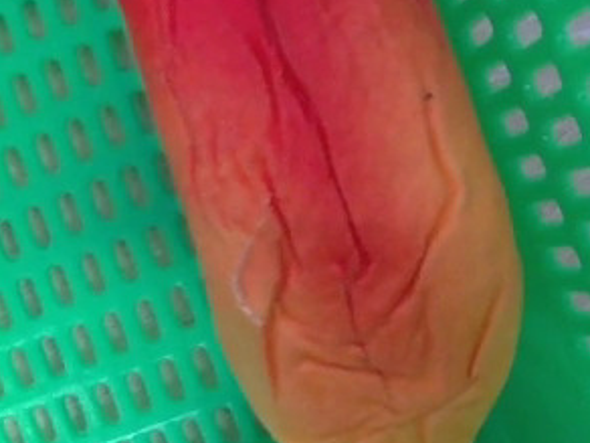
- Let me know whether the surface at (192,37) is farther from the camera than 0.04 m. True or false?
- True.
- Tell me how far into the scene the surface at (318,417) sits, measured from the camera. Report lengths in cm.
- 10.4 cm.
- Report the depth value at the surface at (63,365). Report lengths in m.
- 0.145 m.
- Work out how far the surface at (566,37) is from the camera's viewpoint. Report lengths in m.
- 0.106 m.
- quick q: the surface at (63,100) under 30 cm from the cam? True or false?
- True.
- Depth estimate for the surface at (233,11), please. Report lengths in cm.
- 9.6 cm.
